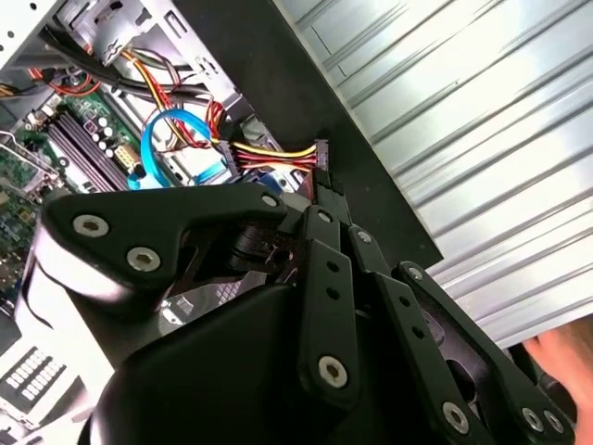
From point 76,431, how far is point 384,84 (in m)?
0.389

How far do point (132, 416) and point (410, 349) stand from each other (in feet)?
0.181

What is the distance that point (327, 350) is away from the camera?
69mm

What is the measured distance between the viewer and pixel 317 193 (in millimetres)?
144

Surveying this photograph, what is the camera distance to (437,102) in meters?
0.324

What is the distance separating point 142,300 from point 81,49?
10.92 inches

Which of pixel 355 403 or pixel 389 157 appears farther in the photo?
pixel 389 157

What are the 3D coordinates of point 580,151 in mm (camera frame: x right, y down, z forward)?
(259, -63, 329)

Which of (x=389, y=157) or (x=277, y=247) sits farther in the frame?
(x=389, y=157)

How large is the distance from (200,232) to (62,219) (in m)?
0.032

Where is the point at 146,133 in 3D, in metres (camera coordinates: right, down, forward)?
(-0.077, -0.045, 0.190)

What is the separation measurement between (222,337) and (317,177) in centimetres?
9.6

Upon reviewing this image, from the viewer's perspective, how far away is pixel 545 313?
0.401m

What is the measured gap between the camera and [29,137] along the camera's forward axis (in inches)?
14.24

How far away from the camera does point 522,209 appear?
0.357 meters

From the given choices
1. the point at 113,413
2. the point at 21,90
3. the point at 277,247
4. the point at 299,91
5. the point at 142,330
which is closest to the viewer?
the point at 113,413

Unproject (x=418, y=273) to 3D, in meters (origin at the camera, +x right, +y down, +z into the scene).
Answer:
(0.041, 0.018, 0.124)

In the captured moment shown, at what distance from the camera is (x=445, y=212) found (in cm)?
36.7

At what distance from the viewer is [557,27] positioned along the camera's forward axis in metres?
0.290

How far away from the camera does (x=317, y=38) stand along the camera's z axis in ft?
1.025

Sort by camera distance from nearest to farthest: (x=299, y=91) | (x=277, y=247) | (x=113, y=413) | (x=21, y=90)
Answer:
(x=113, y=413), (x=277, y=247), (x=299, y=91), (x=21, y=90)

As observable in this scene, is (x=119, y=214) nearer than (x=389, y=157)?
Yes

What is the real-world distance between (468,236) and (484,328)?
4.77 inches
